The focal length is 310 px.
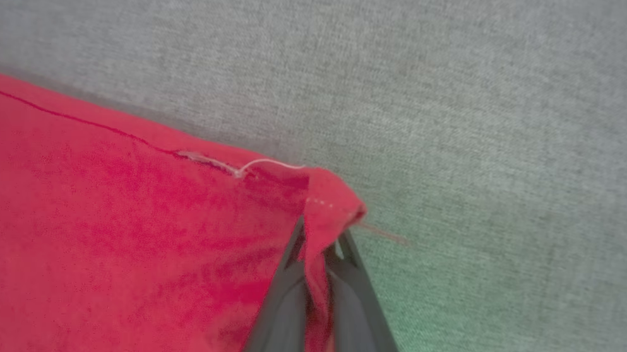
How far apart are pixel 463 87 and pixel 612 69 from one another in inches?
2.46

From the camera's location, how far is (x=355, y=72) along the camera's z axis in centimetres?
11.5

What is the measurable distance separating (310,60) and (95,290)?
0.113m

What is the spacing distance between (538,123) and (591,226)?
0.043 meters

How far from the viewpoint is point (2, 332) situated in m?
0.107

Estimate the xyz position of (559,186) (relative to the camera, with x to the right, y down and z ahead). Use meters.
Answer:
(0.091, 0.004, 0.112)

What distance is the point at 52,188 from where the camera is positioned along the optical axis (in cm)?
11.0

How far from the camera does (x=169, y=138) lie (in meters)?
0.107

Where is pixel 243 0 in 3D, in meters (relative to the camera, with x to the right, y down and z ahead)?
(-0.027, -0.068, 0.117)

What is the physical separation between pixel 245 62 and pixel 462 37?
0.083 m

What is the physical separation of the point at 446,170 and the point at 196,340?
0.348 feet

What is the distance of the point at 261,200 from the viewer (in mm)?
106

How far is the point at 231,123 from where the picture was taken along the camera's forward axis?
0.114 meters

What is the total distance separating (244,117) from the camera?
11.4 centimetres

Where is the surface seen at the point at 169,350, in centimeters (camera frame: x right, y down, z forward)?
(-4.9, 6.0, 10.7)

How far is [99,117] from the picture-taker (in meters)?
0.109

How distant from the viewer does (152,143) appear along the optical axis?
10.7 cm

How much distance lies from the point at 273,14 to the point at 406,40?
5.2 centimetres
